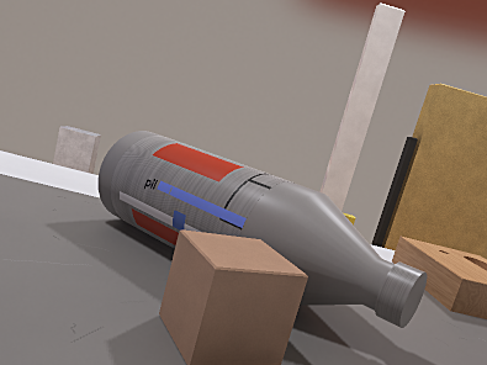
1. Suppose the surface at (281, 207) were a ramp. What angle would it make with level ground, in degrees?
46
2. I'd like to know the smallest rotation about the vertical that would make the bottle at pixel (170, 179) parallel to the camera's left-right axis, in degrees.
38
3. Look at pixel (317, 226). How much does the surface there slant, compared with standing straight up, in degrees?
41
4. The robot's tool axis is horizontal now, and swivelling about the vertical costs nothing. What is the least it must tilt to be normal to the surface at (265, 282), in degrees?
0
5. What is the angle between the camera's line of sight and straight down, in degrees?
82
